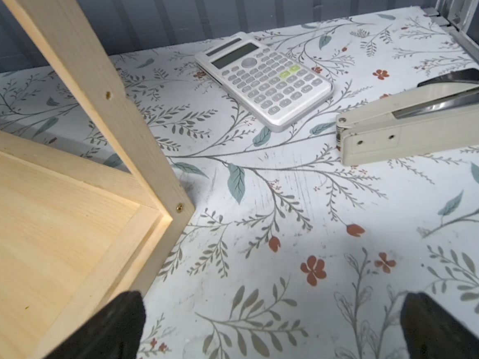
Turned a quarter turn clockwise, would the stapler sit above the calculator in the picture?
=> no
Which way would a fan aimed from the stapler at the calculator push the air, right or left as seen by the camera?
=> left
